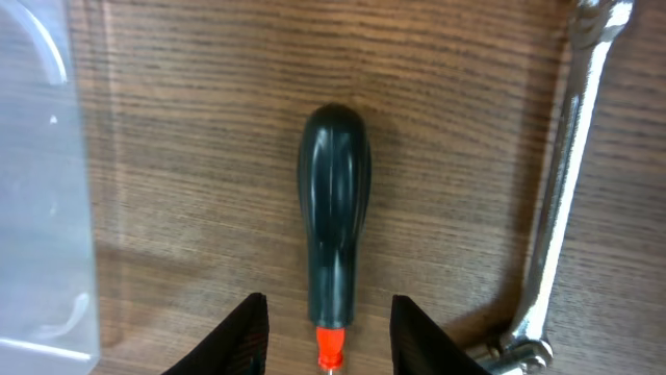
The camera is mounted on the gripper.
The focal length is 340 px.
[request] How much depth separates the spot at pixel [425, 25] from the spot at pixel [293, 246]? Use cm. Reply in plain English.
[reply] Something like 2.8 cm.
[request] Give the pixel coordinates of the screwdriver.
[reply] [333, 225]
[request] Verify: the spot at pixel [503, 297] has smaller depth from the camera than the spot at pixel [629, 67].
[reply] No.
